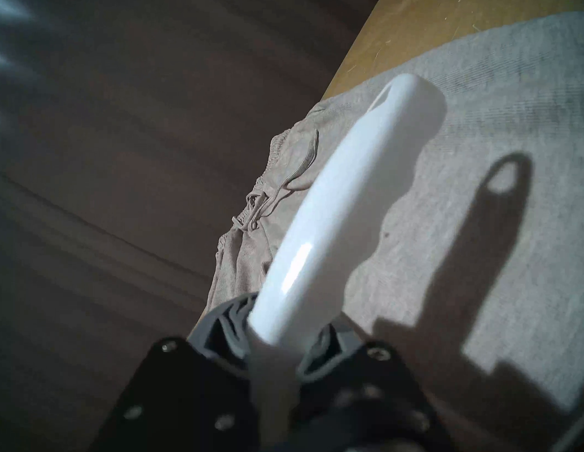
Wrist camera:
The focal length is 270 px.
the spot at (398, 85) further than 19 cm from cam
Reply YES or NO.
NO
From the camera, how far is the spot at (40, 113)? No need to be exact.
83 cm
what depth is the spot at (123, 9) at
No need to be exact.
80 cm
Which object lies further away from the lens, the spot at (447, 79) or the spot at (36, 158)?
The spot at (36, 158)
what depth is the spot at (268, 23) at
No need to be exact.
93 cm
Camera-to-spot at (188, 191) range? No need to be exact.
105 cm
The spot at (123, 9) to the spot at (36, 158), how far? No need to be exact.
68 cm
